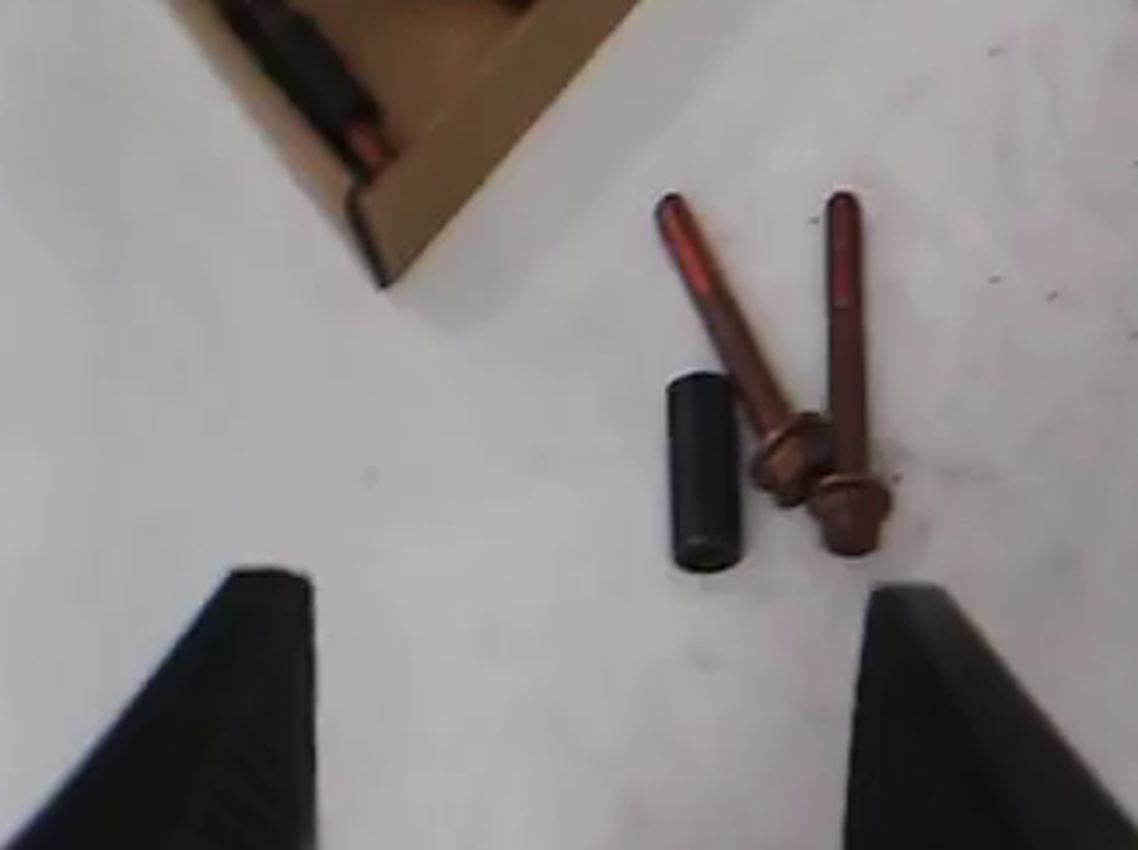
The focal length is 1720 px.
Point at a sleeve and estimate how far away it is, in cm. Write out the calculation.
Location: (702, 470)
Endpoints: (701, 372), (707, 571)
Size in pixels = √((707 - 701)² + (571 - 372)²) = 199 px
Actual size ≈ 4.5 cm
Depth = focal length · actual size / size in pixels = 1720 · 4.5 / 199 = 38.9 cm
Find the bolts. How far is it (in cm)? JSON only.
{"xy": [849, 358], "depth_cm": 39.4}
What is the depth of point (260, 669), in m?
0.101
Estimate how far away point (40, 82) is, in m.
0.477
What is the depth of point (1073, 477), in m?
0.379
